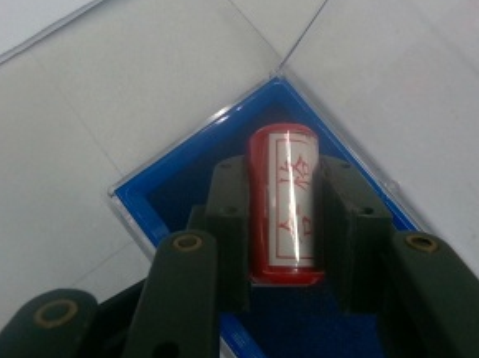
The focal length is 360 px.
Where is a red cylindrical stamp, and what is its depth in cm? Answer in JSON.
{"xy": [283, 146], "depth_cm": 9.9}
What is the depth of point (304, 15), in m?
0.181
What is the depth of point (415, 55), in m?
0.181
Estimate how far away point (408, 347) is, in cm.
6.4
